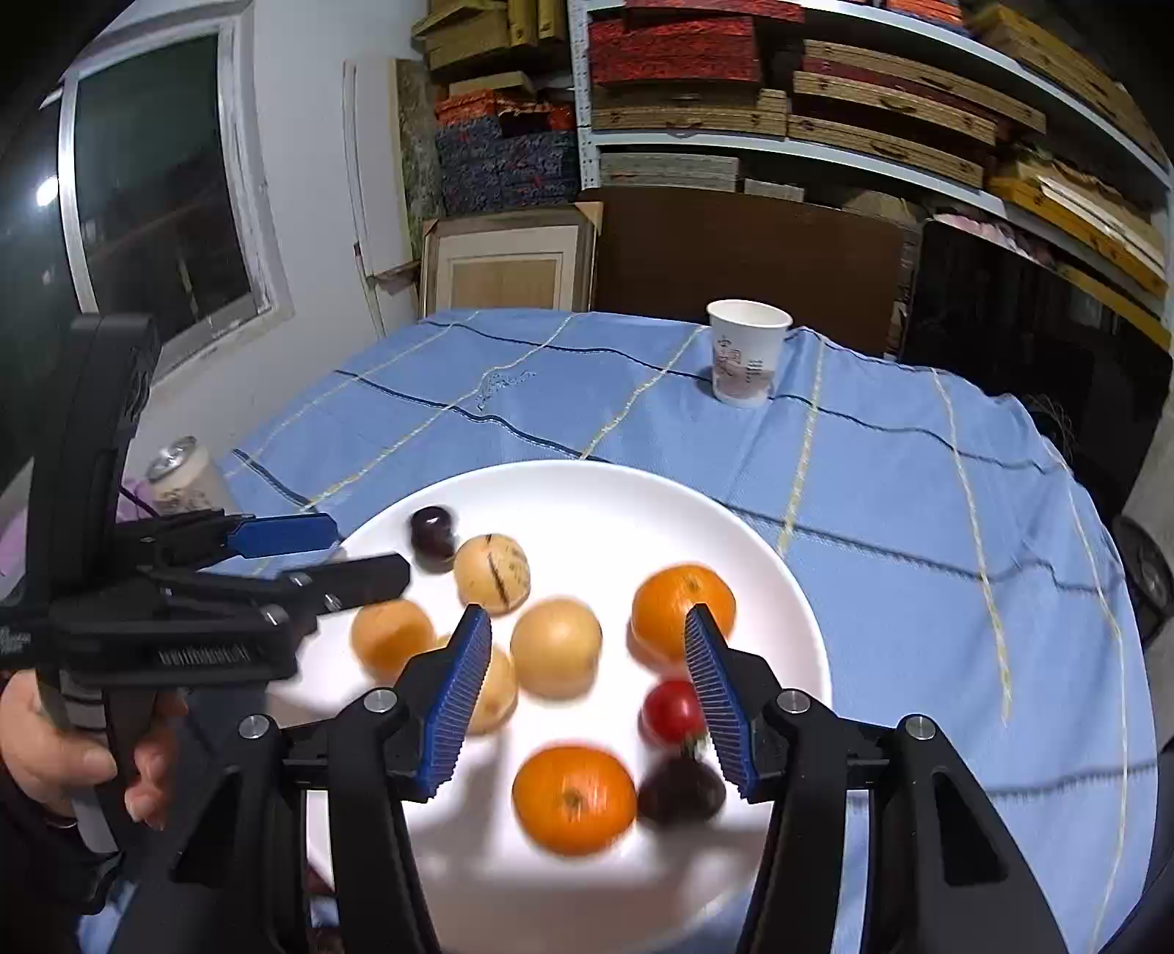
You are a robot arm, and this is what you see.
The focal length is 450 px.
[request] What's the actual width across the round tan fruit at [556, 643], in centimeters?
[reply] 3.8 centimeters
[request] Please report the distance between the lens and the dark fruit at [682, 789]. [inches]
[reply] 5.3 inches
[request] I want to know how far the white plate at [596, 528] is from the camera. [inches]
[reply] 10.2 inches
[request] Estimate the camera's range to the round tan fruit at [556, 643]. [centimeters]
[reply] 18.0 centimeters
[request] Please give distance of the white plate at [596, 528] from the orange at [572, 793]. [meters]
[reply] 0.156 meters
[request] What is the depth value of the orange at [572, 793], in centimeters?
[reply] 12.6 centimeters
